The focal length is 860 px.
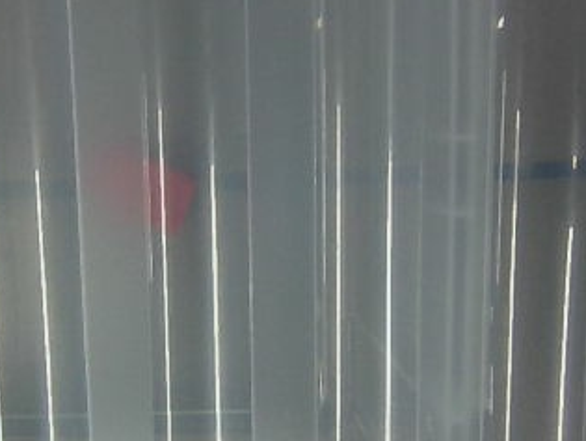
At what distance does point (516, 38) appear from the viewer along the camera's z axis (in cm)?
47.5

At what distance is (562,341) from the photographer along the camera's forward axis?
1.651 feet

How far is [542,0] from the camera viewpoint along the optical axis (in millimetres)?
473

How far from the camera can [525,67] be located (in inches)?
18.82
